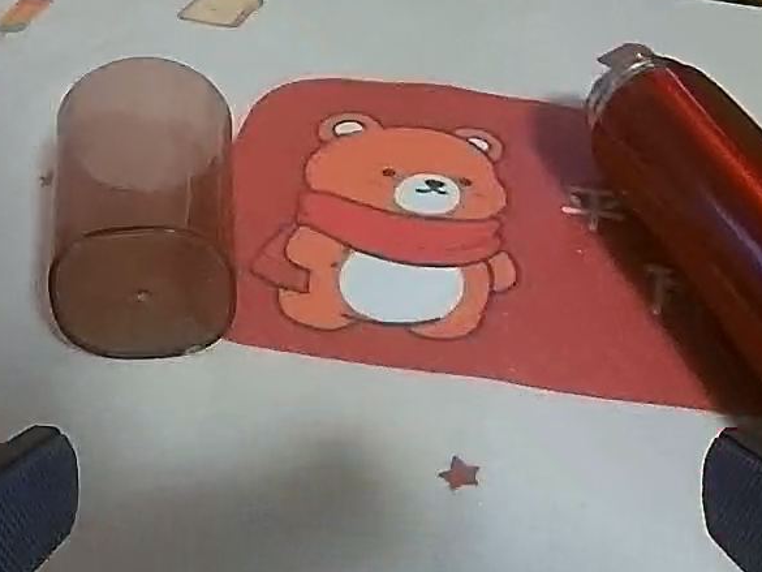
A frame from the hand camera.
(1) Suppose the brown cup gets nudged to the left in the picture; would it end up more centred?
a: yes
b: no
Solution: b
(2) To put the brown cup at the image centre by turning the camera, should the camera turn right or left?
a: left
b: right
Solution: a
